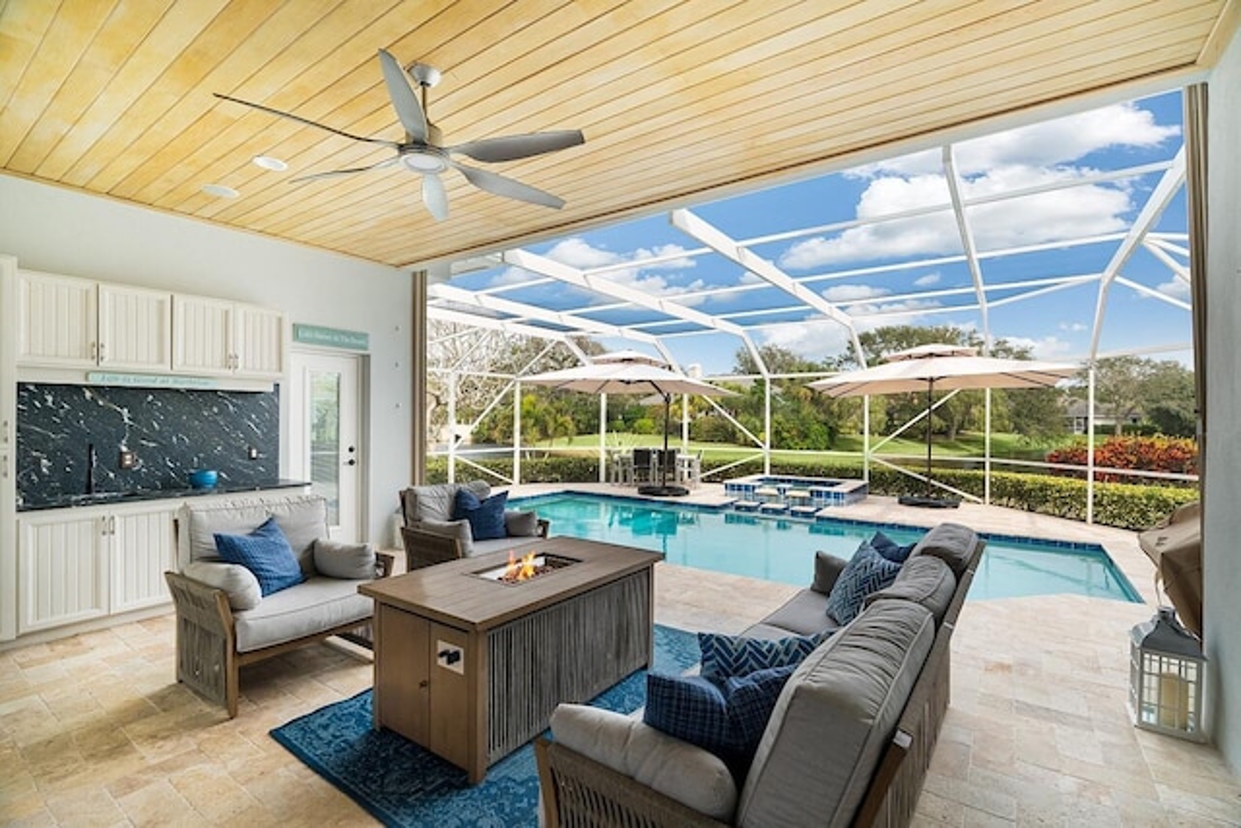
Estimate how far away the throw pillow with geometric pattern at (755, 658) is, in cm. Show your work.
Opposite edges: (697, 636), (831, 635)
Physical size: about 39.1 cm
Size in the image = sqrt((831 - 697)^2 + (636 - 635)^2) = 134 px
Focal length: about 600 px
Depth = focal length * physical size / size in the image = 600 * 39.1 / 134 = 175.1 cm
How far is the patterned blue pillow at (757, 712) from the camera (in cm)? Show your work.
Opposite edges: (786, 666), (743, 752)
Physical size: about 24.3 cm
Size in the image = sqrt((786 - 743)^2 + (752 - 666)^2) = 96 px
Depth = focal length * physical size / size in the image = 600 * 24.3 / 96 = 151.9 cm
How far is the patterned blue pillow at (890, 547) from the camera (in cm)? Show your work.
Opposite edges: (870, 541), (910, 554)
Physical size: about 22.3 cm
Size in the image = sqrt((910 - 870)^2 + (554 - 541)^2) = 42 px
Depth = focal length * physical size / size in the image = 600 * 22.3 / 42 = 318.6 cm
